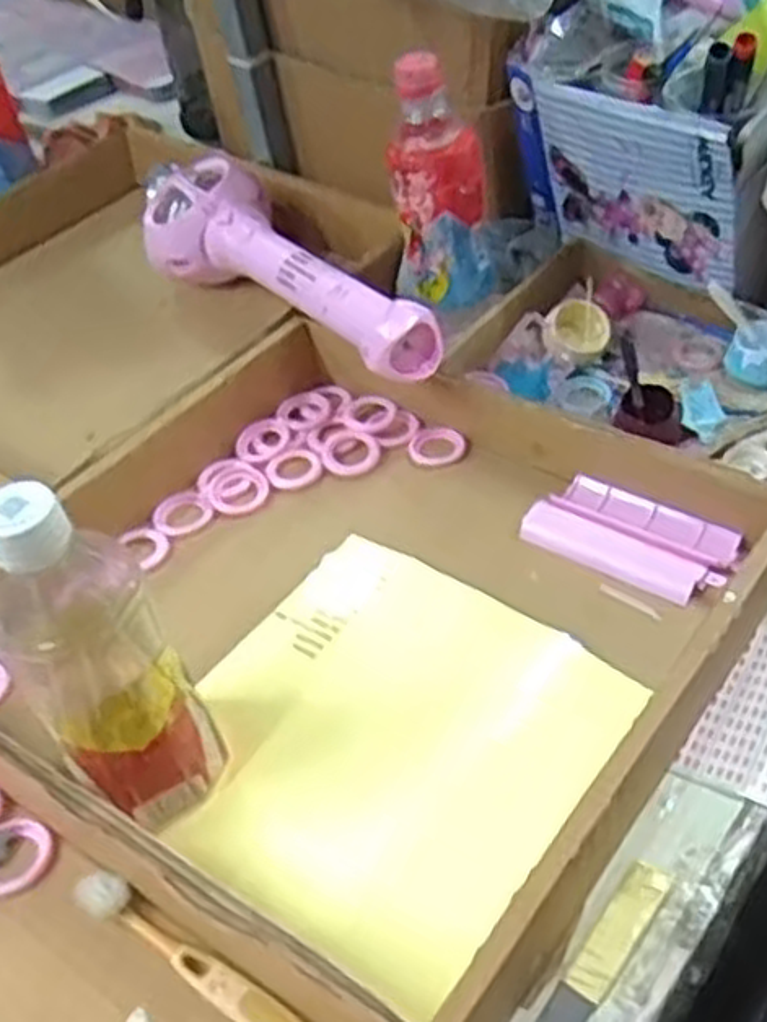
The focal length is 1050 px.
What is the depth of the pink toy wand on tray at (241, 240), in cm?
76.8
